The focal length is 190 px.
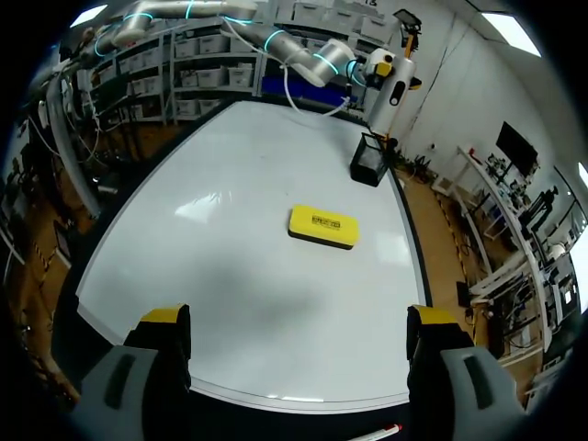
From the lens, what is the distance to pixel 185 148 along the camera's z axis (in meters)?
0.410

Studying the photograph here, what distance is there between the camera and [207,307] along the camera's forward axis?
0.210 m

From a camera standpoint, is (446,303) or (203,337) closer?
(203,337)

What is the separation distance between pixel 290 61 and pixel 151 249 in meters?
0.609

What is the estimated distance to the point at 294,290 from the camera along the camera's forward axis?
0.249 meters

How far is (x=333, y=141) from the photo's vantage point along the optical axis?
1.827 feet

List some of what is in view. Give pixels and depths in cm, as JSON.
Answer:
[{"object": "eraser", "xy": [322, 227], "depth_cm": 29.0}, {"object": "holder", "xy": [369, 161], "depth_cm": 39.1}]

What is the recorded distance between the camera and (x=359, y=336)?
8.65 inches

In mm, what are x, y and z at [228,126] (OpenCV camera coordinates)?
(-215, -301, 510)

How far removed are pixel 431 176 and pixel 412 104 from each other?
1.120 metres

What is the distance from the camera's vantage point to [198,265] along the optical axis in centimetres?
24.3

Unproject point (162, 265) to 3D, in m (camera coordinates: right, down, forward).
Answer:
(-0.199, 0.060, 0.226)

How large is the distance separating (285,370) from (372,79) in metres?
0.541

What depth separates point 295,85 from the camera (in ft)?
5.118

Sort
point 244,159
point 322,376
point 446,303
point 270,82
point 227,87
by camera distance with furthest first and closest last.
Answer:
point 227,87
point 270,82
point 446,303
point 244,159
point 322,376

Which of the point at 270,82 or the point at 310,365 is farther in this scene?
the point at 270,82

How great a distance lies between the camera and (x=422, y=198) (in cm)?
193.1

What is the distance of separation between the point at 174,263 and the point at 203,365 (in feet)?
0.483
